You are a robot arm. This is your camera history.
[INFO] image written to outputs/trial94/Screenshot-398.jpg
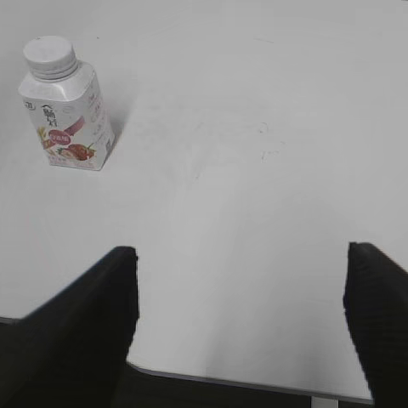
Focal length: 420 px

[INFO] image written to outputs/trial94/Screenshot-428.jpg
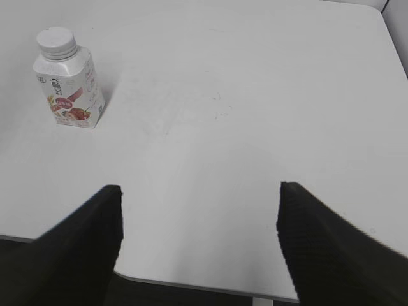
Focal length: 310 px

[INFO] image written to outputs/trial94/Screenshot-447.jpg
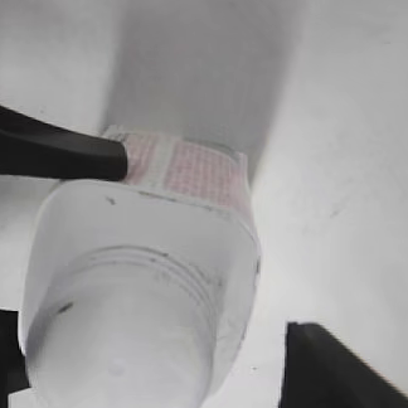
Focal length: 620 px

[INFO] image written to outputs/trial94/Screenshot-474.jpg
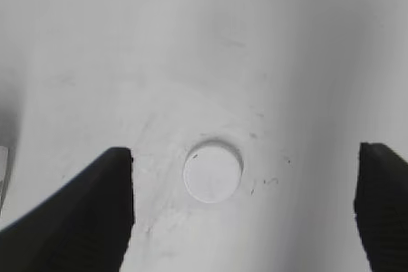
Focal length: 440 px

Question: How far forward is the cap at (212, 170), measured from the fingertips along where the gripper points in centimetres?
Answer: 15.3 cm

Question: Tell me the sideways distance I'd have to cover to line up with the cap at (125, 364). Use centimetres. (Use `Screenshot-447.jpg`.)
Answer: left 0.4 cm

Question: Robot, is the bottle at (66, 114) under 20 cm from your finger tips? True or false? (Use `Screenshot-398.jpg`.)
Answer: false

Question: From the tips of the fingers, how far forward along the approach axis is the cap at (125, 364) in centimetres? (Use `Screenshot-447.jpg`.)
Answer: 0.5 cm

